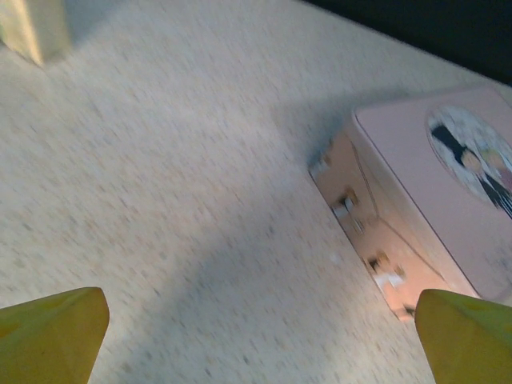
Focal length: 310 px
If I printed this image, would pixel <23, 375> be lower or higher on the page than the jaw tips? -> lower
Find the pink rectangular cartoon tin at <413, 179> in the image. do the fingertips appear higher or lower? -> lower
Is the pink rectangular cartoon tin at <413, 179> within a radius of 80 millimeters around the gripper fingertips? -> no
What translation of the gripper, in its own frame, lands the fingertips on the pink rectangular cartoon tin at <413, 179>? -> 119 millimeters to the right, 29 millimeters down, 155 millimeters forward
